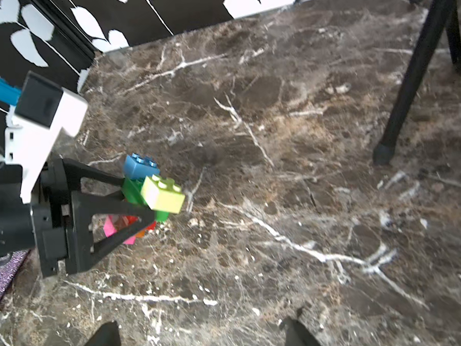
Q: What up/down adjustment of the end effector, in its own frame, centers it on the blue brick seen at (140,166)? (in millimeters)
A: Shift 24 mm down.
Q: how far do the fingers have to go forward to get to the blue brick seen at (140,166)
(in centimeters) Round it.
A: I'd say 21 cm.
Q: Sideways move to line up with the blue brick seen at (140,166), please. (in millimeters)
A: My estimate is 66 mm left.
